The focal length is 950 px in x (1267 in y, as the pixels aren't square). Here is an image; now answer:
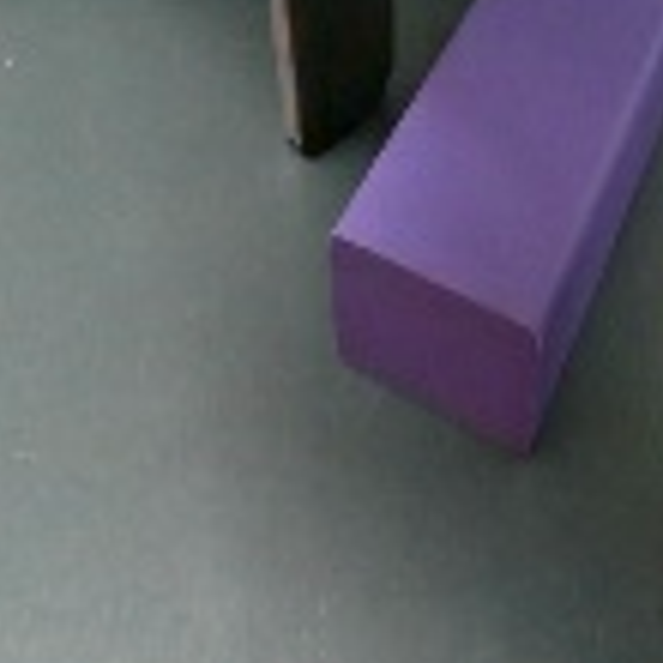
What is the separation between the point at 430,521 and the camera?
13.2 centimetres

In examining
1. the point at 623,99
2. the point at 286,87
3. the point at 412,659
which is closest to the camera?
the point at 412,659

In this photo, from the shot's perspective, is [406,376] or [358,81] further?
[358,81]

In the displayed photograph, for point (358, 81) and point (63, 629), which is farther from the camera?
point (358, 81)

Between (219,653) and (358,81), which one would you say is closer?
(219,653)

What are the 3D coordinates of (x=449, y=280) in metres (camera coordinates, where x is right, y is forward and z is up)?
(0.016, 0.126, 0.005)

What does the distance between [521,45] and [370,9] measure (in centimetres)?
7.0

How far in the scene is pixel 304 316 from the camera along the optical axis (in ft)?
0.503

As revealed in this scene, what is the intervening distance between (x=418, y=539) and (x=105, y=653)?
4.3 centimetres

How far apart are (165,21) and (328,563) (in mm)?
101

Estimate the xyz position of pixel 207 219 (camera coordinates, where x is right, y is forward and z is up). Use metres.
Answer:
(-0.020, 0.166, 0.014)

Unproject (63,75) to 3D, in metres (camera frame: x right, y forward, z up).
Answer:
(-0.049, 0.189, 0.035)

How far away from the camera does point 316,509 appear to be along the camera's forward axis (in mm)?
134

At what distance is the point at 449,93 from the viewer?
14.6 cm

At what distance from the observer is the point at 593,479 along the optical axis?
13.3cm

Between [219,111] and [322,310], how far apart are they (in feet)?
0.141

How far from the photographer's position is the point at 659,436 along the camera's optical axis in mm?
136

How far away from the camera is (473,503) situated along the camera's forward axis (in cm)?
13.3

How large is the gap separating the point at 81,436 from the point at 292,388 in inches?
1.23

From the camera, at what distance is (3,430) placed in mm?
145

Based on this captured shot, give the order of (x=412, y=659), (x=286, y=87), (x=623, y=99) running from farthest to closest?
(x=286, y=87) → (x=623, y=99) → (x=412, y=659)

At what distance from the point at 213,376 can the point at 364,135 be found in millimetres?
49

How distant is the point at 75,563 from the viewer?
0.132 meters
